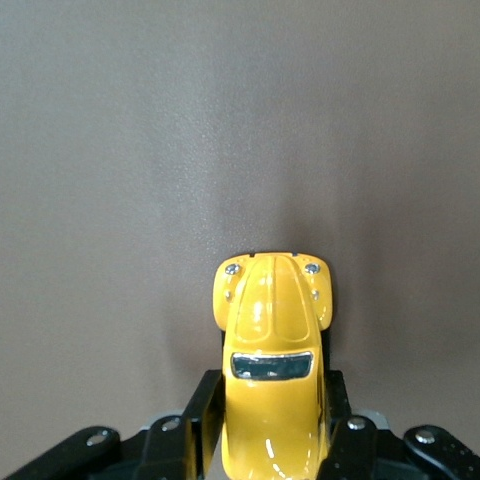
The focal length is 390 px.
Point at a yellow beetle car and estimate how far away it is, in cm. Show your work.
Pixel: (272, 297)
Edges: (223, 366), (323, 366)
Apparent span = 323 - 223 = 100 px
Physical span: about 3.6 cm
Depth = focal length * physical span / apparent span = 390 * 3.6 / 100 = 14.0 cm
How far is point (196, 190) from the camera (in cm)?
15.7
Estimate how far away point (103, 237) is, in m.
0.159
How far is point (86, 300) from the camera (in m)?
0.162
